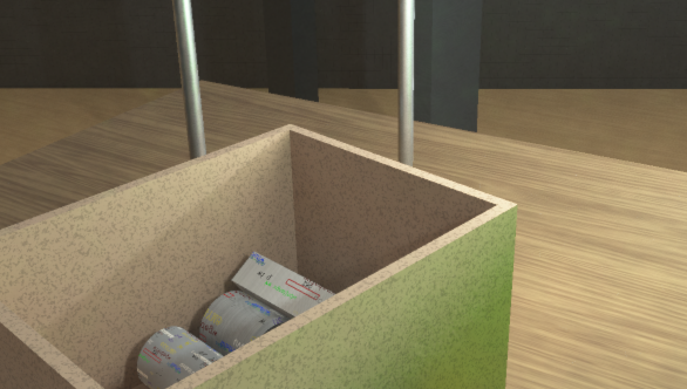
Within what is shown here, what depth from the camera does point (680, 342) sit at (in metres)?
0.936

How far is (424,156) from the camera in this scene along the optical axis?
141.5cm

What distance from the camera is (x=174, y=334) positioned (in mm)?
851

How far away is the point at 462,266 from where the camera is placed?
0.721m

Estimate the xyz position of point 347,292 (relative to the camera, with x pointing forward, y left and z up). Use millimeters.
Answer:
(633, -3, -72)

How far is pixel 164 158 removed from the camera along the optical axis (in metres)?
1.436

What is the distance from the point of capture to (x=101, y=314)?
0.826m

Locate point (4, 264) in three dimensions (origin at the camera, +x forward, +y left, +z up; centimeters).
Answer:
(73.7, 29.3, -6.0)

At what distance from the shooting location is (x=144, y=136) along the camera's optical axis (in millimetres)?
1531

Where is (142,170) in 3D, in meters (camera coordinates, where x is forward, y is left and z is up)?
(1.395, 0.328, 0.039)

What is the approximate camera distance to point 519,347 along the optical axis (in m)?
0.936

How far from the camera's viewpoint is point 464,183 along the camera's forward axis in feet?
4.321

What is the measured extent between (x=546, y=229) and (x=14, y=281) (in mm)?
711

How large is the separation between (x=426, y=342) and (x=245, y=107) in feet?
3.341

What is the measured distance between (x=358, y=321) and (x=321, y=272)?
0.340m

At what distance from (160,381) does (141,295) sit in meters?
0.088
